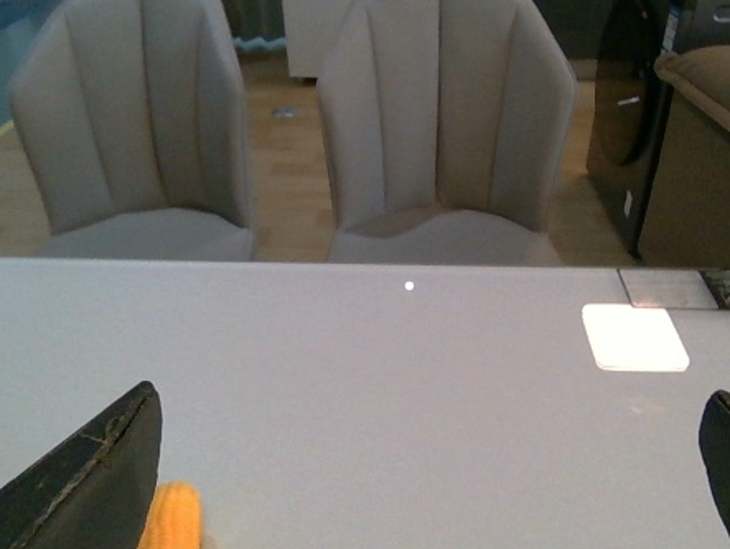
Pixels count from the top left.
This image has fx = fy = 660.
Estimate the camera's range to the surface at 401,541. 18.5 in or so.
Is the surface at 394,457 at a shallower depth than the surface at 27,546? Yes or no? no
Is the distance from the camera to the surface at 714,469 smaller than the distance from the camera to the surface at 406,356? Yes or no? yes
